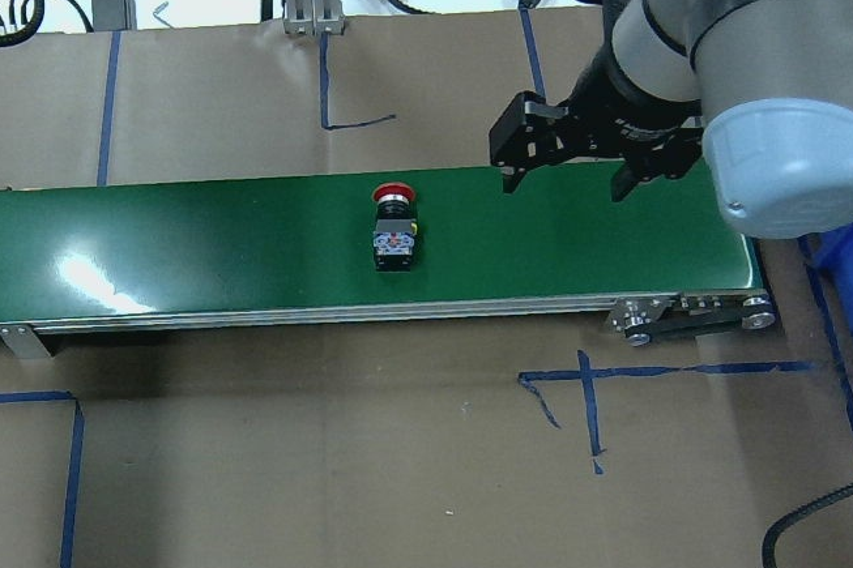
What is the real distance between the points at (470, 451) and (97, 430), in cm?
35.5
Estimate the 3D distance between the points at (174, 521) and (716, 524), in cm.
48.5
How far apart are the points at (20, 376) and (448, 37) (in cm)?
61.6
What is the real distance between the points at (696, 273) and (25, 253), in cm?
63.1
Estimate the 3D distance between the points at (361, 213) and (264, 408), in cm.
21.0
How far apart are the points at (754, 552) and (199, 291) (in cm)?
54.8
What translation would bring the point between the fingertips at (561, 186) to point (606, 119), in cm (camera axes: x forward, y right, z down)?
-14.2, -0.9, -1.0
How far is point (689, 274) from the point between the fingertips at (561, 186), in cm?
18.4
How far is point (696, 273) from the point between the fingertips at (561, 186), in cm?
18.9
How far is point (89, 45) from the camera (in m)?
1.09
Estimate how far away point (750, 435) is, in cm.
83.9
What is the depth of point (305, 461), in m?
0.85
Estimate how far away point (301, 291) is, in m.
0.85
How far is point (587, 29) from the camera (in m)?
1.05
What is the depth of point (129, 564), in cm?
82.5
